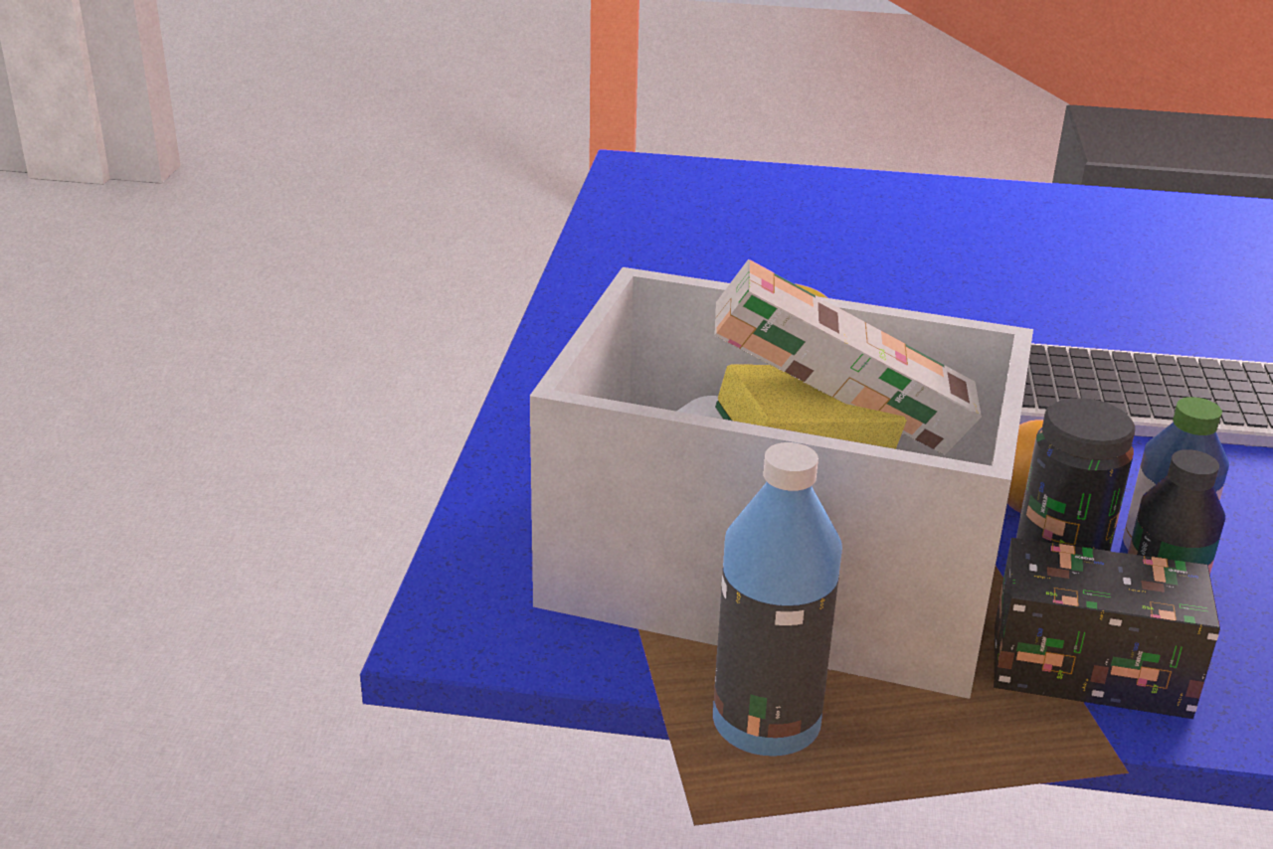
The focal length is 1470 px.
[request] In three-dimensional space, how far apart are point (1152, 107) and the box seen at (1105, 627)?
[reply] 141.9 in
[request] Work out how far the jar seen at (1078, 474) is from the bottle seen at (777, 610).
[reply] 10.0 in
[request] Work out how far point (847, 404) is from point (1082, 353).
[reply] 16.7 in
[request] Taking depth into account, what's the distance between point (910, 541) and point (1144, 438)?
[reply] 16.5 in
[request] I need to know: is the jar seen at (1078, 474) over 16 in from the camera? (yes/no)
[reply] Yes
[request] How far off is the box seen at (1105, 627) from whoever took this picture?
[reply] 36.1 in
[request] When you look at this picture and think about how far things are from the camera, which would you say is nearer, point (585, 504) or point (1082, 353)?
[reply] Point (585, 504)
